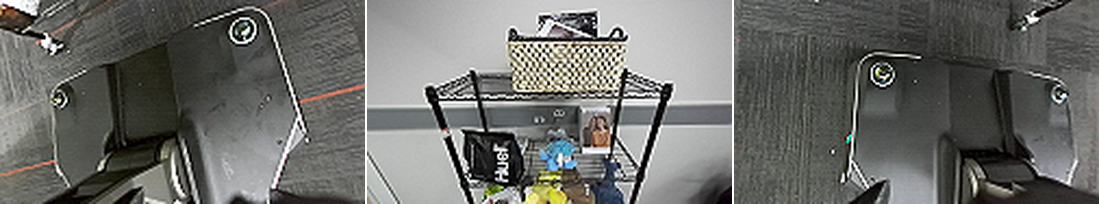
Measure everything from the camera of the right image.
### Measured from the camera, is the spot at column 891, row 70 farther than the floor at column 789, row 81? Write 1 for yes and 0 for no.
0

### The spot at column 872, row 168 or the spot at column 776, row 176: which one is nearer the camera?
the spot at column 872, row 168

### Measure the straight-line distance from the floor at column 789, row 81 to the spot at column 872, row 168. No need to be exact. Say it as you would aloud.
forty-three centimetres

